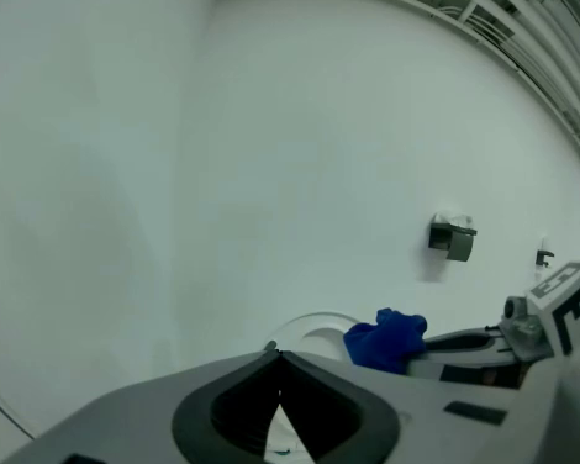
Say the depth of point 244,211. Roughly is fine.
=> ~65 centimetres.
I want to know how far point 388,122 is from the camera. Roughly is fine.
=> ~67 centimetres.
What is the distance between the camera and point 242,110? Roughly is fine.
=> ~66 centimetres.
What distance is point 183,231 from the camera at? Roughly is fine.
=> ~65 centimetres.
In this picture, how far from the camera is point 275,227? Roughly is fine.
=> ~65 centimetres.
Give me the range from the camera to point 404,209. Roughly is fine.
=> ~66 centimetres.
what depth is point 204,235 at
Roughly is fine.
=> ~65 centimetres.
